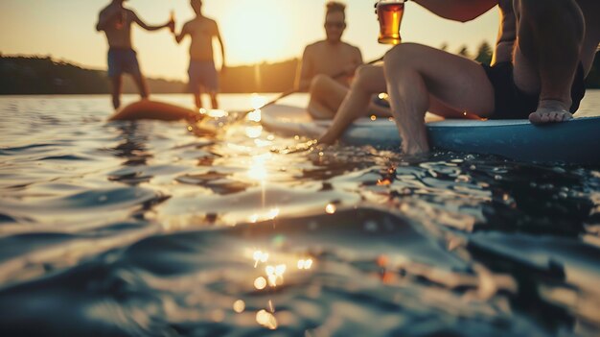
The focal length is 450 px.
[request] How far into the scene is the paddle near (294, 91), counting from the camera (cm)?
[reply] 262 cm
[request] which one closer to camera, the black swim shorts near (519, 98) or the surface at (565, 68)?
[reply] the surface at (565, 68)
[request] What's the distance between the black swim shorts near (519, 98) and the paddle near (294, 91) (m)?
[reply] 1.45 m
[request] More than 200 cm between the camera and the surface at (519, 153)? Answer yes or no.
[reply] no
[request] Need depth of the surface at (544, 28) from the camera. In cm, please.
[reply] 114 cm
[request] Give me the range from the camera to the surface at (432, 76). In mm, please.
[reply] 1438 mm
